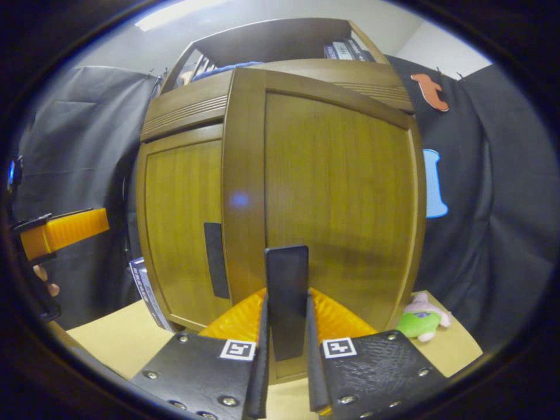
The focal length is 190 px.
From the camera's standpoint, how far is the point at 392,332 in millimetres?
59

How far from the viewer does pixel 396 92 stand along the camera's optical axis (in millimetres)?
210

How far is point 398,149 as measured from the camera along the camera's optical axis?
195 millimetres

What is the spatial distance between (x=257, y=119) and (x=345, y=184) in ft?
0.35

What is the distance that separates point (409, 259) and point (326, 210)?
0.18m

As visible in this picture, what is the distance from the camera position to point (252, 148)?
14.8 cm

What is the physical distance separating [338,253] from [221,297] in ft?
0.73

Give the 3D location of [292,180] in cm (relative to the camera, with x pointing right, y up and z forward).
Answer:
(1.1, 2.9, 15.9)

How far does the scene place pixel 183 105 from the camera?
0.29 metres

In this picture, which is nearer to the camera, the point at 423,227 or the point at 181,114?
the point at 423,227

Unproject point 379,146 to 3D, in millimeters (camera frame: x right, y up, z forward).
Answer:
(114, 85, 184)

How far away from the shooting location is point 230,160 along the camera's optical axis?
0.14 m

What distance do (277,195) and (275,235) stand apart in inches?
1.51

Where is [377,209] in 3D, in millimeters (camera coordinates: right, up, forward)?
(109, 2, 191)

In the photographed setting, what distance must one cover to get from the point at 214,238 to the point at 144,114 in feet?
2.89

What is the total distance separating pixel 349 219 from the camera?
0.18 meters

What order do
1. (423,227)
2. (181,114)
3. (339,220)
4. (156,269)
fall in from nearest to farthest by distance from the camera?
(339,220)
(423,227)
(181,114)
(156,269)

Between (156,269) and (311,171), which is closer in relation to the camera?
(311,171)

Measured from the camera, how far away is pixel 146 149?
12.52 inches

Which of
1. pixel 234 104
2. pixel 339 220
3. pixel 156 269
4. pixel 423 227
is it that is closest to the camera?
pixel 234 104

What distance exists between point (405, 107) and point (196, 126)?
36.3 centimetres

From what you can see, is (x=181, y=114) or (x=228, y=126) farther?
(x=181, y=114)

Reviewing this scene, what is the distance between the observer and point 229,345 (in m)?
0.06
